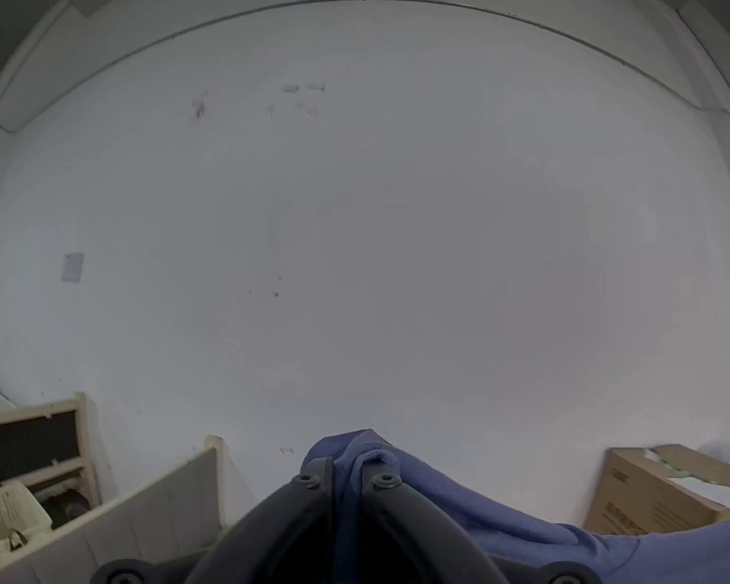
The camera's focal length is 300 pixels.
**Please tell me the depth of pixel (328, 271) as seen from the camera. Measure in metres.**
It's roughly 1.026 m from the lens.

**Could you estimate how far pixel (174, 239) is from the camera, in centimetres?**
I'd say 110.3 cm.

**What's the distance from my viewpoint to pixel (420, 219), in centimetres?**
It's 101.6 cm away.

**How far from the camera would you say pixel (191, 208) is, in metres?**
Its depth is about 1.114 m.

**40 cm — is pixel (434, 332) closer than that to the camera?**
no

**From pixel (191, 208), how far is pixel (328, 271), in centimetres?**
I'd say 66.9 cm.

